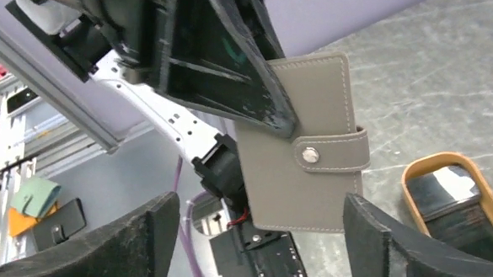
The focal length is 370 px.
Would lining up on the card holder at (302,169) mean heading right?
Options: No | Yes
Yes
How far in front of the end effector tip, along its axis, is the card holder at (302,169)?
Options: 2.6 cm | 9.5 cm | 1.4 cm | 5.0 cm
5.0 cm
